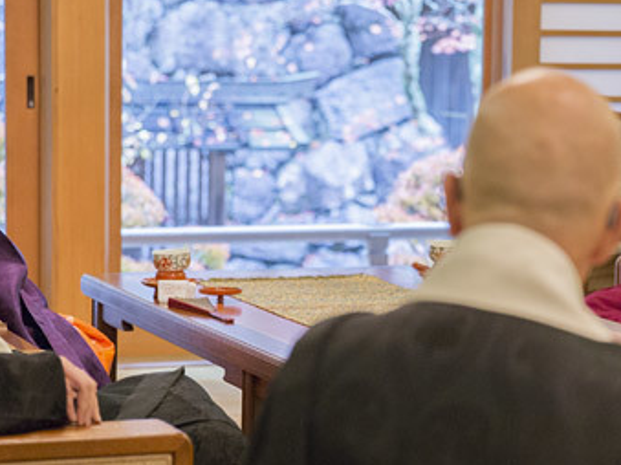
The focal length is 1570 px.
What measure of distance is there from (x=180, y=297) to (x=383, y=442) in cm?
236

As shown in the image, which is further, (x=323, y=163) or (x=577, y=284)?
(x=323, y=163)

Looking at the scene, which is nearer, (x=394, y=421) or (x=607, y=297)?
(x=394, y=421)

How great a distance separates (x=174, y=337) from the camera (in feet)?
10.6

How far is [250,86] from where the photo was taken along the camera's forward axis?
5649 millimetres

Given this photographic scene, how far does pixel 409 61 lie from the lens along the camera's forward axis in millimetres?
5792

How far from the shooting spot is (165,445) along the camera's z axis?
210cm

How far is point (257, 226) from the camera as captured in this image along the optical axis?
5.72 metres

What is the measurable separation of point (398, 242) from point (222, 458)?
3549mm

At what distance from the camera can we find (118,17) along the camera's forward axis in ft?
17.2

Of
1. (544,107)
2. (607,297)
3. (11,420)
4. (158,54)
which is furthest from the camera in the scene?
(158,54)

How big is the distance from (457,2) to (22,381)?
155 inches

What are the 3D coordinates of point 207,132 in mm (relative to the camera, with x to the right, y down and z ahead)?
(-367, -358, 5638)

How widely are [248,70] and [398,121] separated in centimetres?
60

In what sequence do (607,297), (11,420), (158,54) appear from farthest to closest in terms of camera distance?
(158,54) → (607,297) → (11,420)

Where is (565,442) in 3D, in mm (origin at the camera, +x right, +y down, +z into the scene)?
(172, 142, 1055)

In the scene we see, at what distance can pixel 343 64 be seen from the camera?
5.73 metres

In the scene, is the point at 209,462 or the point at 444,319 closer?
the point at 444,319

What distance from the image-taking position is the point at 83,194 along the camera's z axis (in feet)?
17.0

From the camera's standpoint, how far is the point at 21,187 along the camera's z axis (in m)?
5.32

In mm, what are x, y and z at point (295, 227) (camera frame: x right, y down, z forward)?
(-53, -17, 5752)

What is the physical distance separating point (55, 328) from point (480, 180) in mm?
2050

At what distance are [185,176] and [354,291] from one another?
2.18m
